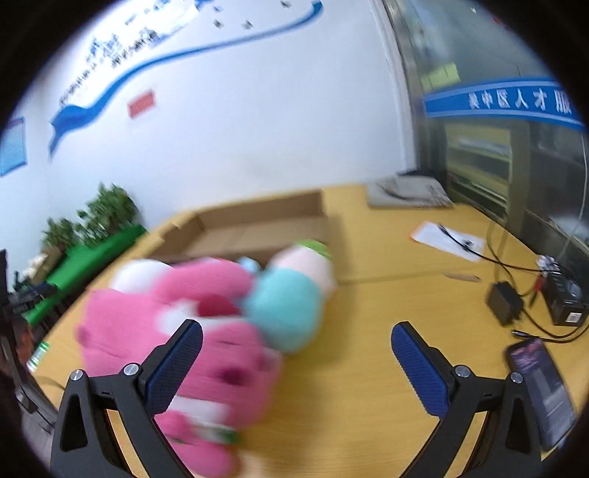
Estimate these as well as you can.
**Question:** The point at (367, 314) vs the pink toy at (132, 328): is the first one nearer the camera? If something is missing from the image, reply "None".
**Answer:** Nope

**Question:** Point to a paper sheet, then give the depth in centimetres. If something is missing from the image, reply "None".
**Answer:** (447, 241), 43.6 cm

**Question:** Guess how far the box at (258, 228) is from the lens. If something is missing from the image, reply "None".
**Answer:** 68.5 cm

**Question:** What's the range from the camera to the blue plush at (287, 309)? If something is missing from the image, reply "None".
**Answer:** 22.8 cm

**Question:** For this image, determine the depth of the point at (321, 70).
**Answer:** 79.0 cm

